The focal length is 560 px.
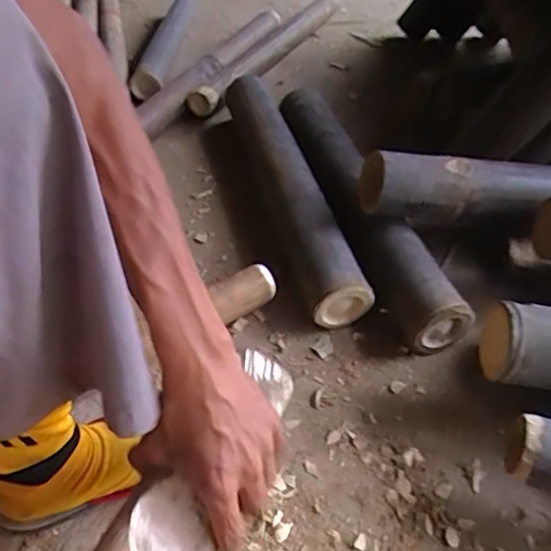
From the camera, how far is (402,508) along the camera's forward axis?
0.547 metres

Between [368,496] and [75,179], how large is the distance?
16.73 inches

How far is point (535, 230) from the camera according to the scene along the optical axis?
2.210ft

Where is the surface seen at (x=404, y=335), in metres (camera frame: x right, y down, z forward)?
(0.150, 0.070, 0.657)

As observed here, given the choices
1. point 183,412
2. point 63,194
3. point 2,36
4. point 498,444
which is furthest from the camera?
point 498,444

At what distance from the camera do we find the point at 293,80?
115.2 cm

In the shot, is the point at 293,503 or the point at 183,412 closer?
the point at 183,412

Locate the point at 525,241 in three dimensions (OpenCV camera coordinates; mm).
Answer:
(307, -42, 691)

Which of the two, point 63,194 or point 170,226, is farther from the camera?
point 170,226

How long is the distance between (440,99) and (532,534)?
698mm

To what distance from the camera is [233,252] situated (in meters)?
0.799

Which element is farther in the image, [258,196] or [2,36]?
[258,196]

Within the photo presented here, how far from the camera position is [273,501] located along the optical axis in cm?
54.8

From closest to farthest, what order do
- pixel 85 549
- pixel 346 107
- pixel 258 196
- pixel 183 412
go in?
1. pixel 183 412
2. pixel 85 549
3. pixel 258 196
4. pixel 346 107

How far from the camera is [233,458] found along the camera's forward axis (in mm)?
370

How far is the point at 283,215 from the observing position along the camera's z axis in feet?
2.470

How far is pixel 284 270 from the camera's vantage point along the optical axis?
0.717 m

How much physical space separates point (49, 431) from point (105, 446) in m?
0.075

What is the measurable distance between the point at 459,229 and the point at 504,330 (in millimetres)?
217

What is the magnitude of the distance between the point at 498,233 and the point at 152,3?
43.29 inches

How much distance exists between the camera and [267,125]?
34.80 inches

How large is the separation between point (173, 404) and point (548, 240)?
0.513 meters

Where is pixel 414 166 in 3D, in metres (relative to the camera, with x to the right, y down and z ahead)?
(0.168, -0.131, 0.680)
